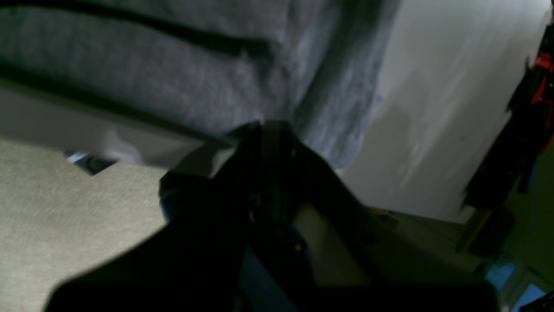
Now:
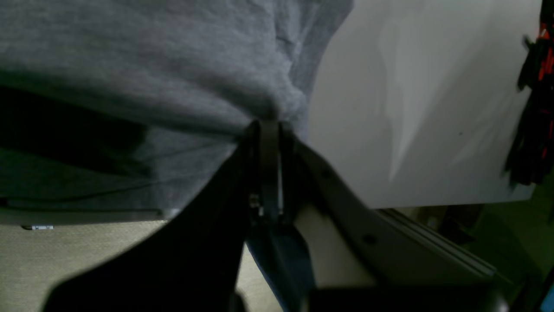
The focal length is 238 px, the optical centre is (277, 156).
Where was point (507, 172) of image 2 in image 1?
[465, 193]
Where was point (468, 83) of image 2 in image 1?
[488, 82]
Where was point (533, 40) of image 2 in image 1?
[530, 65]
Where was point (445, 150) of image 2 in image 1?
[445, 153]
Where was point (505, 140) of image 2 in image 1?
[477, 160]
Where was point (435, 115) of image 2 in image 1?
[457, 106]
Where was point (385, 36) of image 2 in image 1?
out of view
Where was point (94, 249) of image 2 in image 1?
out of view
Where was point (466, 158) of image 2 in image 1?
[452, 168]
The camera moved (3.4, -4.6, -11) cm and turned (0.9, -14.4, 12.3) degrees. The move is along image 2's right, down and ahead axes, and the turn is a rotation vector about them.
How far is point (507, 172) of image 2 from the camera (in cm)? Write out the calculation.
Same point in image 1: (465, 193)
Lens distortion: small
Corrected for the turn = (465, 193) rotated by (-0.9, 14.4, -12.3) degrees = (595, 147)
Parallax in x = 595 - 507 = 88 px
Pixels from centre = 595 - 277 = 318 px
Depth = (focal length * move right - pixels from centre * move ahead) / parallax = (238 * 3.4 - 318 * (-11)) / 88 = (809.2 - (-3498)) / 88 = 4307.2 / 88 = 48.9 cm
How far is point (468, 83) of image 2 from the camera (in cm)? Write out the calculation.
Same point in image 1: (488, 82)
Lens distortion: small
Corrected for the turn = (488, 82) rotated by (-0.9, 14.4, -12.3) degrees = (595, -1)
Parallax in x = 595 - 468 = 127 px
Pixels from centre = 595 - 277 = 318 px
Depth = (focal length * move right - pixels from centre * move ahead) / parallax = (238 * 3.4 - 318 * (-11)) / 127 = (809.2 - (-3498)) / 127 = 4307.2 / 127 = 33.9 cm
